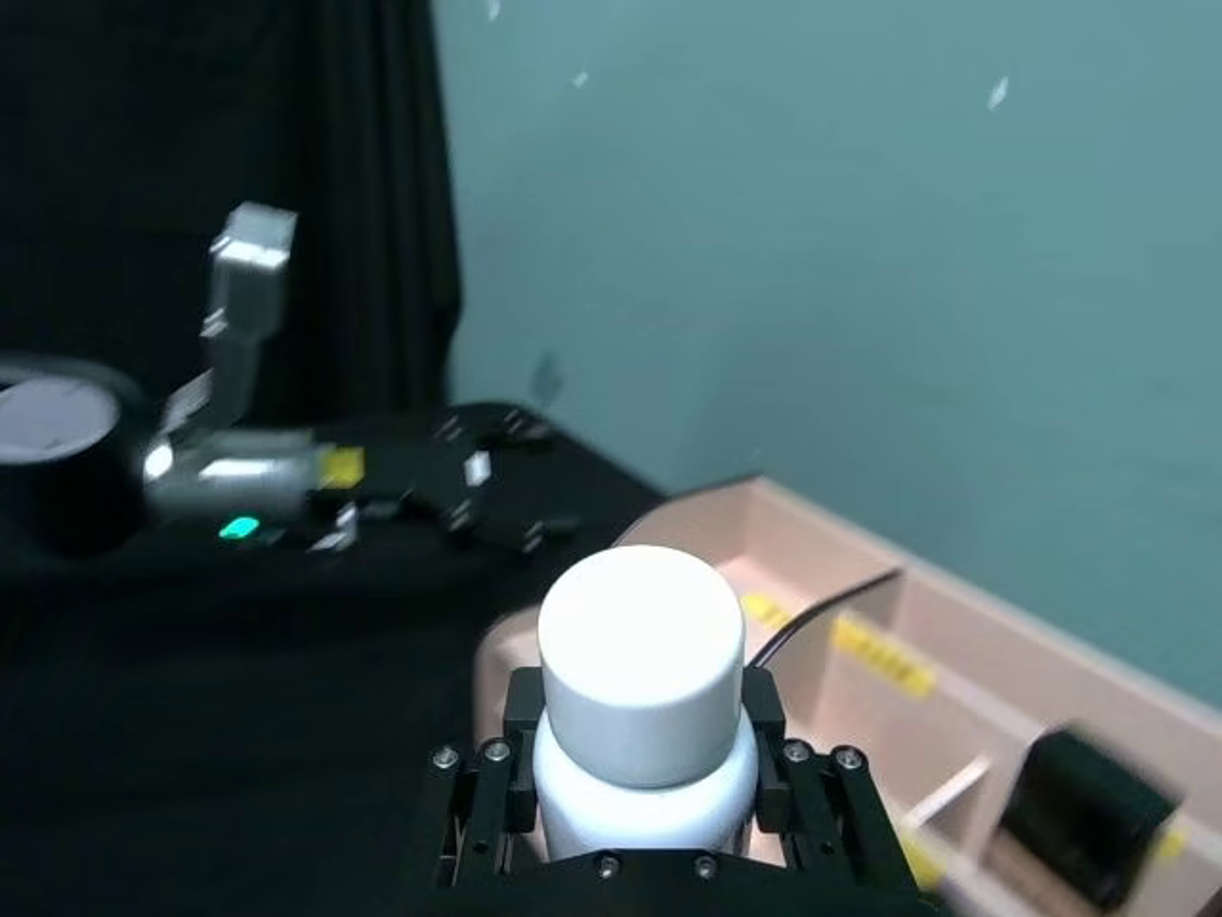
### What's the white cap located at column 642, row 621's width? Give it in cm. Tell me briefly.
The white cap located at column 642, row 621: about 3.1 cm.

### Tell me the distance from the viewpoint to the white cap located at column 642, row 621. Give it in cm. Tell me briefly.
It's 12.4 cm away.

